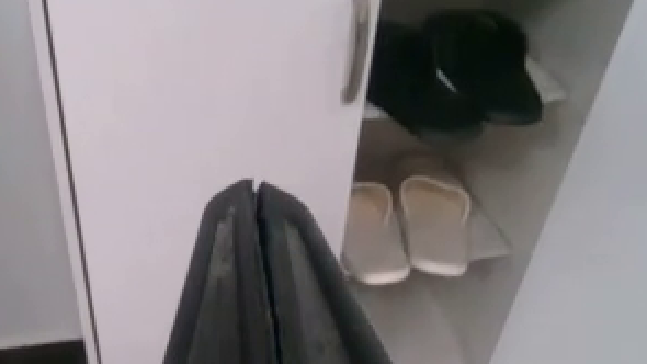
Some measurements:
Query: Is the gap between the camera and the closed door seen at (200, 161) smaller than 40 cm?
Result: no
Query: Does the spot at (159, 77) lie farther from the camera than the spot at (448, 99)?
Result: no
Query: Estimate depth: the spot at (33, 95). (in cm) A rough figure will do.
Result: 71 cm or so.
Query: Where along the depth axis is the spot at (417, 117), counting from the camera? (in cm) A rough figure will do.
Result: The depth is 59 cm.
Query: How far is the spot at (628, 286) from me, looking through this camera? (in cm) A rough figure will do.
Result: The spot at (628, 286) sits about 65 cm away.
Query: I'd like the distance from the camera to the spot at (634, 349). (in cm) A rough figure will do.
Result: The spot at (634, 349) sits about 66 cm away.
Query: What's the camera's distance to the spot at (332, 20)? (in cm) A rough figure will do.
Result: 49 cm from the camera.
